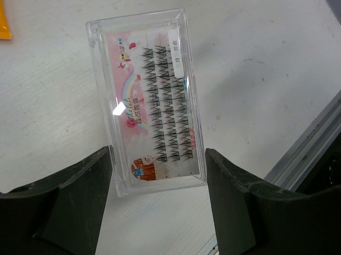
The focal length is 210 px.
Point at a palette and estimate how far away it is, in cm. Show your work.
Location: (146, 101)
Endpoints: (135, 15), (160, 191)
Span in pixels = √((160 - 135)² + (191 - 15)²) = 178 px
Physical span ≈ 12.4 cm
Depth = focal length · physical span / span in pixels = 210 · 12.4 / 178 = 14.6 cm
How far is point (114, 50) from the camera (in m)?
0.139
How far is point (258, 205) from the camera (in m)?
0.062
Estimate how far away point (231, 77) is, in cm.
28.5
